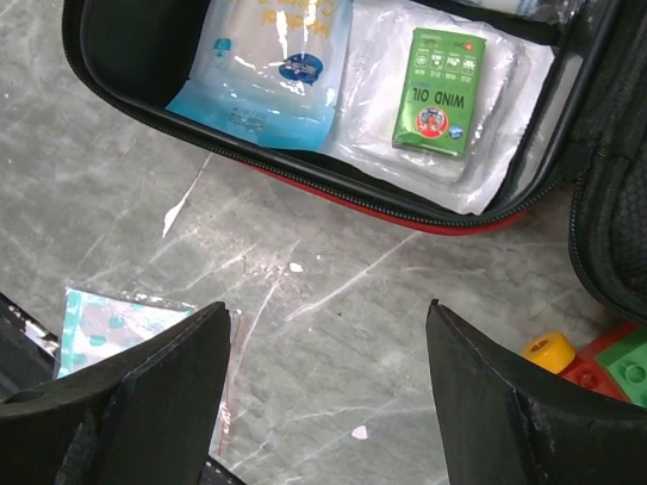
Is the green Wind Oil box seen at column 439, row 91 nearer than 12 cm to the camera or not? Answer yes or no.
No.
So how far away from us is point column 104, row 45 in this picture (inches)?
It's roughly 8.9 in from the lens.
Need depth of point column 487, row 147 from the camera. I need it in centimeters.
I'd estimate 23.9 cm.
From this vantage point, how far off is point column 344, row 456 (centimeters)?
Estimated at 27.9 cm.
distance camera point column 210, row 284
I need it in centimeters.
Around 29.7 cm.
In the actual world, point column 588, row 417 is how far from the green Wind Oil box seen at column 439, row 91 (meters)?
They're about 0.194 m apart.
